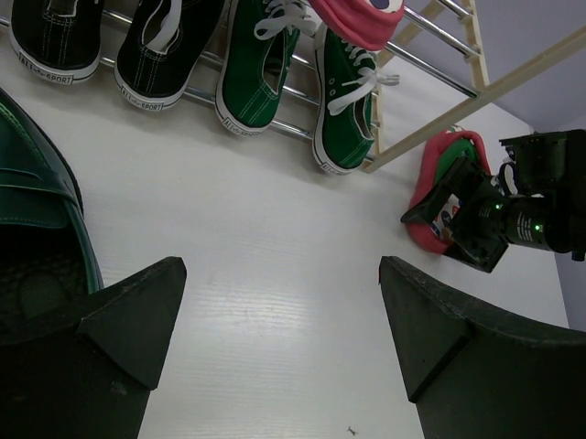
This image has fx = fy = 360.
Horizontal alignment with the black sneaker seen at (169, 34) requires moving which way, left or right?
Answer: I'm going with left.
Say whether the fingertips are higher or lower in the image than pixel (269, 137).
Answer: In the image, the fingertips appear lower than pixel (269, 137).
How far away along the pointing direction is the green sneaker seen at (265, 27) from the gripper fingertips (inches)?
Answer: The green sneaker seen at (265, 27) is 11.4 inches ahead.
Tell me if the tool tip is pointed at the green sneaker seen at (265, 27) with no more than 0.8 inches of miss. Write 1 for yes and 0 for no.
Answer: 0
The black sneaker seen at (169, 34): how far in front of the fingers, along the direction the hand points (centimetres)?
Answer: About 25.2 centimetres along the axis.
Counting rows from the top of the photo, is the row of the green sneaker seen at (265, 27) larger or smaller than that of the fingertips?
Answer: The row number is smaller for the green sneaker seen at (265, 27).
